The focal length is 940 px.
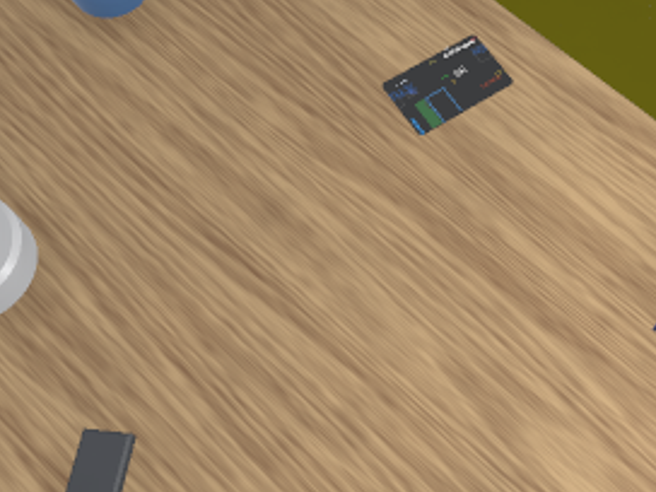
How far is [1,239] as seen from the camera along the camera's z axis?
64.6cm

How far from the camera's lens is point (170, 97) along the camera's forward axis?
0.720m

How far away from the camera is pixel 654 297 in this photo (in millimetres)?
617

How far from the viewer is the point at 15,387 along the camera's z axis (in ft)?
2.109
